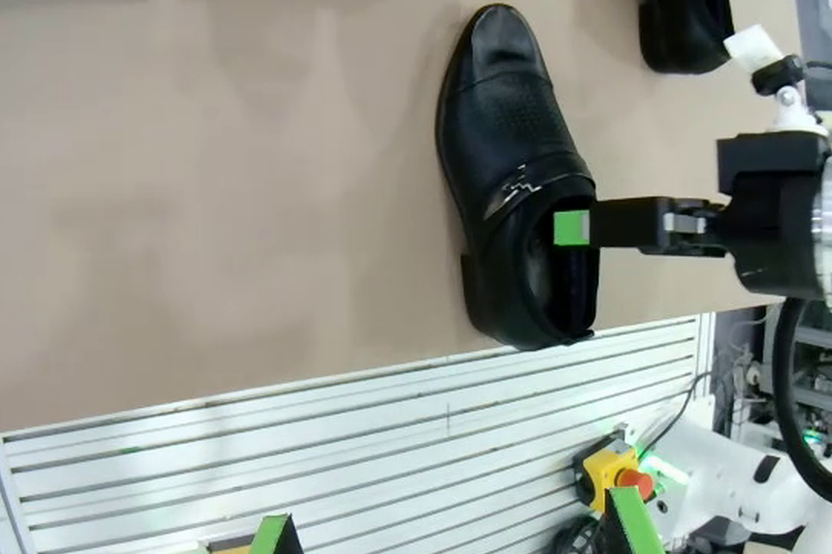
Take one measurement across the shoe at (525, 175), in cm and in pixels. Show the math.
True span ≈ 10.2 cm
Opposite edges: (449, 189), (585, 164)
Span in pixels = √((585 − 449)² + (189 − 164)²) = 138 px
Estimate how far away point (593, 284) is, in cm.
39.6
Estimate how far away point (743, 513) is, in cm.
69.2
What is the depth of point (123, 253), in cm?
30.9
